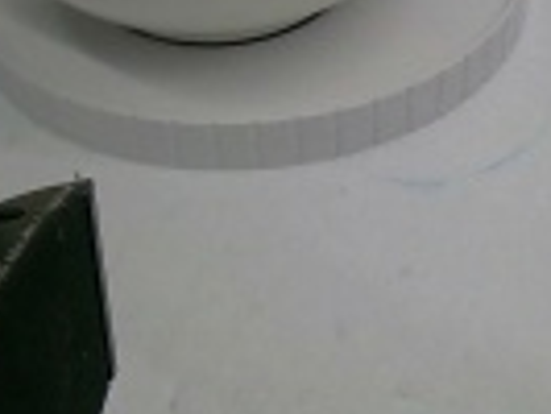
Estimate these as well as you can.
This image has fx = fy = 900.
Checking: how far is the spot at (403, 308) from the spot at (275, 200) in centimeters? -> roughly 4.5cm
Checking: how far is the spot at (254, 411) from the spot at (366, 316) in centimeters? -> roughly 3.3cm
Checking: how far is the spot at (316, 267) from the spot at (176, 225) in centimeters? -> roughly 3.6cm
